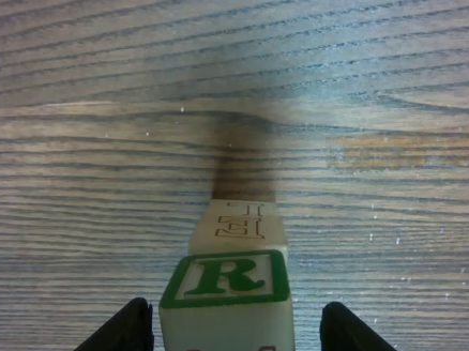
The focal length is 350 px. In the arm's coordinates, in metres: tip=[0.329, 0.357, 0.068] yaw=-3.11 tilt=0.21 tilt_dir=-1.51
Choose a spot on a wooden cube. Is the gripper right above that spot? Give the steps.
Wooden cube: at (240, 226)
Going straight down, the gripper lands at: (244, 318)
Gap right in the image ≈ -0.001 m
Gap up in the image ≈ 0.018 m
Image right, in the arm's axes = (cos(yaw), sin(yaw)) = (cos(-3.11), sin(-3.11)) = (-1.000, -0.032)
Image up, in the arm's axes = (-sin(yaw), cos(yaw)) = (0.032, -1.000)
Move = gap right × image right + gap up × image up = -0.001 × (-1.000, -0.032) + 0.018 × (0.032, -1.000) = (0.002, -0.018) m
Target = tip + move = (0.329, 0.357) + (0.002, -0.018) = (0.331, 0.339) m
Distance to move = √(0.002² + (-0.018)²) = 0.018 m
Lined up (within 0.02 m)? 0.018 < 0.02, so yes
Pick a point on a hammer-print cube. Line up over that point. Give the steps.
Hammer-print cube: at (225, 303)
Going straight down, the gripper lands at: (244, 318)
Gap right in the image ≈ -0.004 m
Gap up in the image ≈ 0.014 m
Image right, in the arm's axes = (cos(yaw), sin(yaw)) = (cos(-3.11), sin(-3.11)) = (-1.000, -0.032)
Image up, in the arm's axes = (-sin(yaw), cos(yaw)) = (0.032, -1.000)
Move = gap right × image right + gap up × image up = -0.004 × (-1.000, -0.032) + 0.014 × (0.032, -1.000) = (0.004, -0.014) m
Target = tip + move = (0.329, 0.357) + (0.004, -0.014) = (0.333, 0.343) m
Distance to move = √(0.004² + (-0.014)²) = 0.015 m
Already lined up (within 0.02 m)? 0.015 < 0.02, so yes
